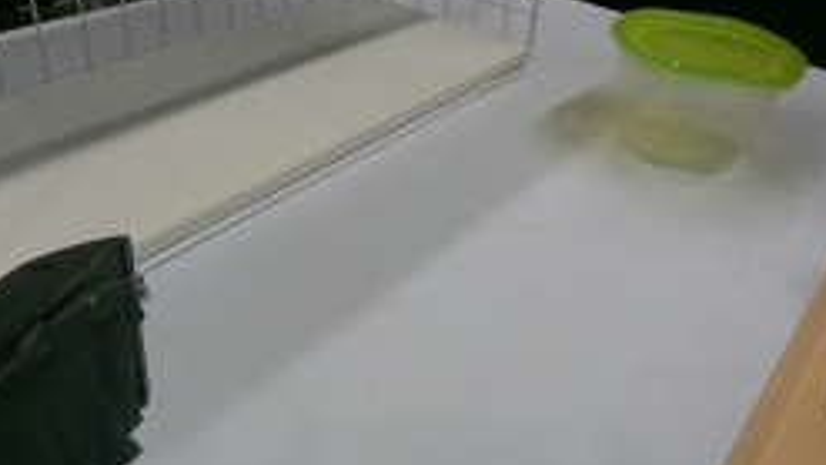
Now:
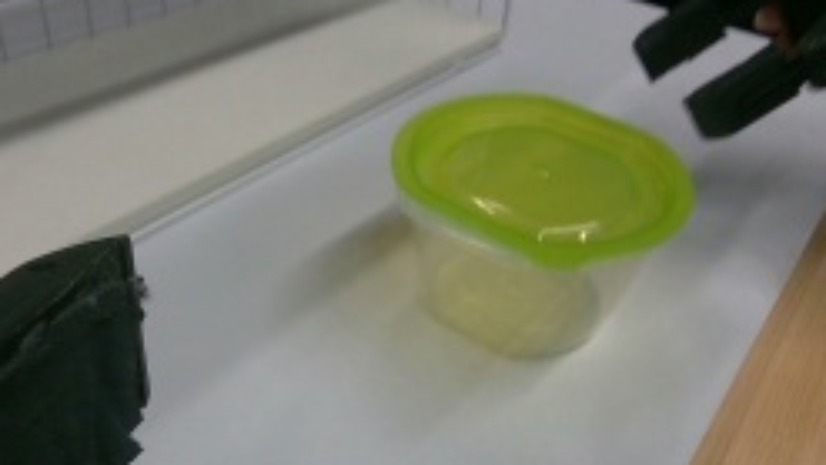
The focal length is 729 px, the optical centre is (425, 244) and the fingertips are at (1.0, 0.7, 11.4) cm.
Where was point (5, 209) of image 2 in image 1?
[49, 223]
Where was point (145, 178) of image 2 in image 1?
[180, 195]
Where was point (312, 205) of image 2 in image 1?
[344, 222]
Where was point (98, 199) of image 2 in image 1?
[135, 215]
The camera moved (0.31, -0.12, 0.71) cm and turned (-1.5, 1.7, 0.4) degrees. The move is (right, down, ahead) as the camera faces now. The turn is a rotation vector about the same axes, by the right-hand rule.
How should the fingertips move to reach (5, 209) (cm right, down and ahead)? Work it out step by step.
Match in image 1: (49, 223)
Lens distortion: small, but there's too little parallax to triangulate reliably
Depth ≈ 28.6 cm
Right of the camera = (x - centre x) · depth / focal length = (5 - 425) · 28.6 / 729 = -16.5 cm
Down from the camera = (y - centre y) · depth / focal length = (209 - 244) · 28.6 / 729 = -1.4 cm
Offset = (right, down, depth) - fingertips = (-16.5, -1.4, 28.6) - (1.0, 0.7, 11.4) = (-17.5, -2.1, 17.2) cm
Between the fingers? no
